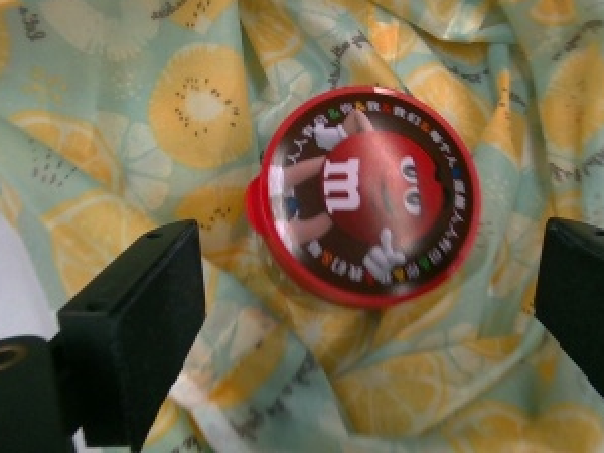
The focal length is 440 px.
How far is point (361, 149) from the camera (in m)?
0.127
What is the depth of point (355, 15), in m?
0.194
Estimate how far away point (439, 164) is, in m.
0.132
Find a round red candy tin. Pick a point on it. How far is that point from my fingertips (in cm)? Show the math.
Where the fingertips would meet: pixel (366, 236), depth: about 11.2 cm
Round red candy tin: pixel (363, 194), depth: about 12.2 cm
Ahead = object depth - fingertip depth = 12.2 - 11.2 = 1.0 cm
Right of the fingertips: about 0.0 cm
Down from the fingertips: about -1.1 cm
Straight-line distance = sqrt(ahead^2 + right^2 + down^2) = sqrt(1.0^2 + 0.0^2 + (-1.1)^2) = 1.5 cm
